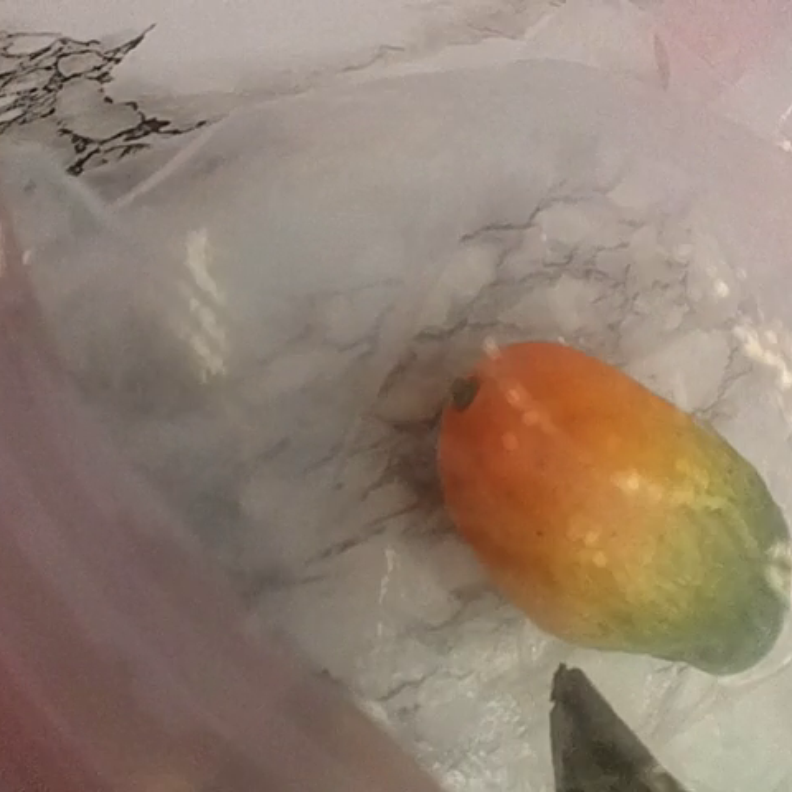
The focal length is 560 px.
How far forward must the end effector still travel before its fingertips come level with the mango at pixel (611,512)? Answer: 1.8 cm.
